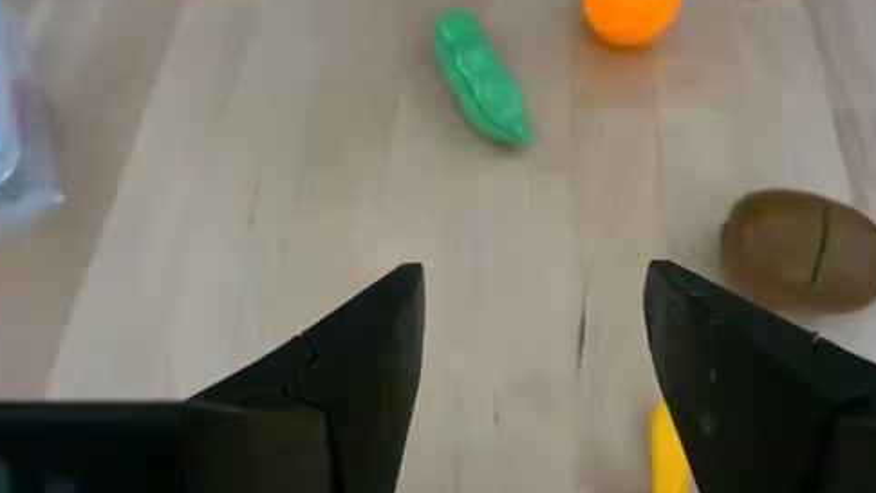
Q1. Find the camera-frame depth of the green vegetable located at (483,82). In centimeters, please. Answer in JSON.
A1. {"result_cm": 29}

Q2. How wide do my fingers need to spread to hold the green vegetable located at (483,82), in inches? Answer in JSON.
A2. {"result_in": 1}

